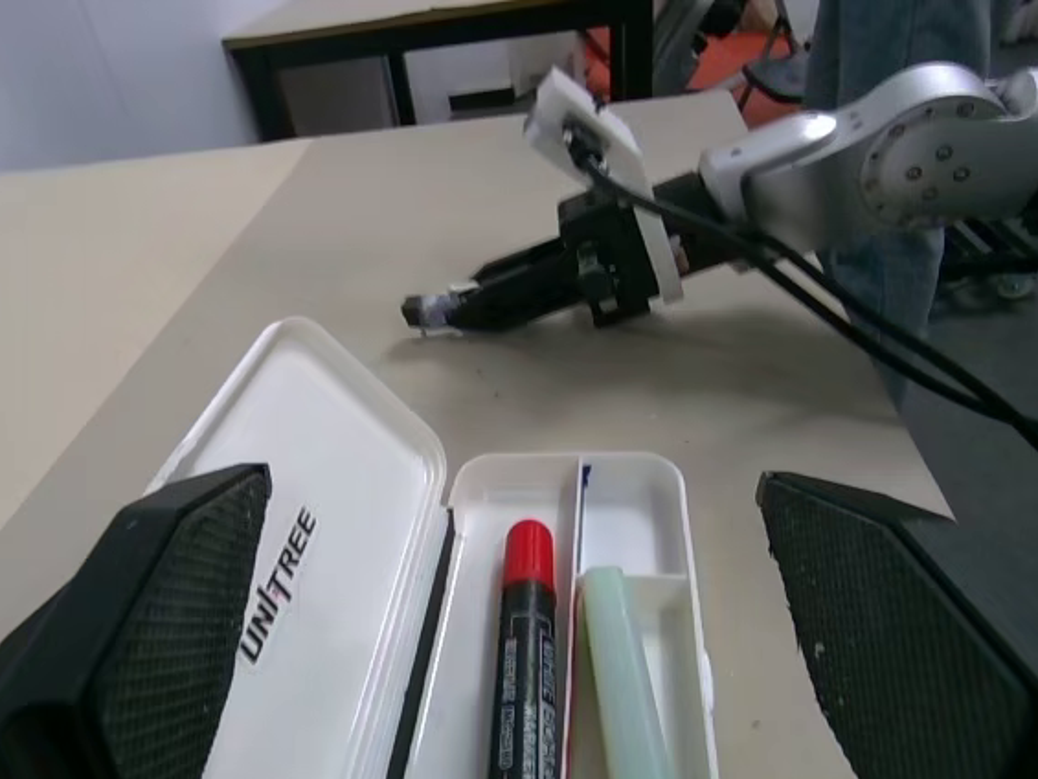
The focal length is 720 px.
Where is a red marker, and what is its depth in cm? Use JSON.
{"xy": [524, 754], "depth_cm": 18.9}
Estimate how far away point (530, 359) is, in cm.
36.4
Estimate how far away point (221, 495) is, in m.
0.087
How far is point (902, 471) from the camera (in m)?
0.268
